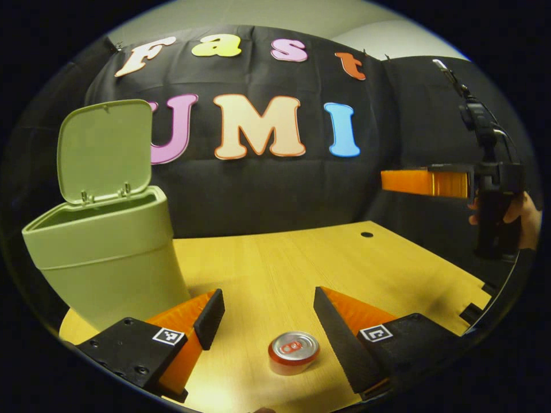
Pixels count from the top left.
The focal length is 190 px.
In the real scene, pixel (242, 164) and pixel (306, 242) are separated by 38.6 cm, point to point.
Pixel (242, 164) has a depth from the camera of 63.3 cm.
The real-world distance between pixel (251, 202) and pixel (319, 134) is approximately 41.1 cm.
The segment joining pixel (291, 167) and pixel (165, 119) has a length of 52.7 cm.
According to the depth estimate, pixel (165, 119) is 51.4 cm from the camera.
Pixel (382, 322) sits 7.0 cm from the camera.
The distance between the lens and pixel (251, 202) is 67.3 cm.
